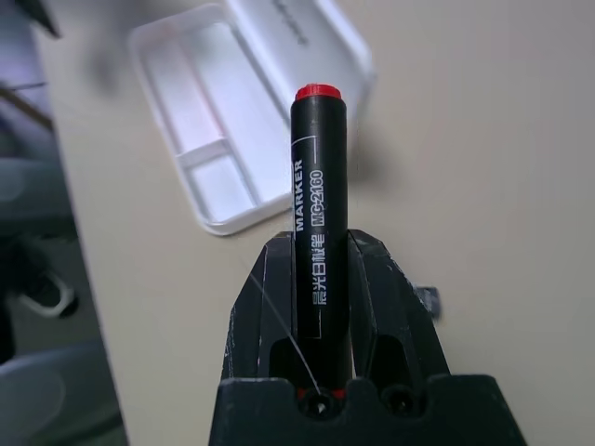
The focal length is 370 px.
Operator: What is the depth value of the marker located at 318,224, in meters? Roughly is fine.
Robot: It's 0.10m away.
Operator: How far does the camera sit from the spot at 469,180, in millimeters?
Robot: 249mm, roughly.
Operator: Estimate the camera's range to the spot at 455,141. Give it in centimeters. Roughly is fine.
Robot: The spot at 455,141 sits about 26cm away.
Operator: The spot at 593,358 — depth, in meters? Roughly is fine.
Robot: Maybe 0.20m.
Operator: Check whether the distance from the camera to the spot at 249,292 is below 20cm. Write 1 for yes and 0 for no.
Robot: 1
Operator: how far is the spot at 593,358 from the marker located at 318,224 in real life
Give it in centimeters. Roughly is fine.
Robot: About 20cm apart.
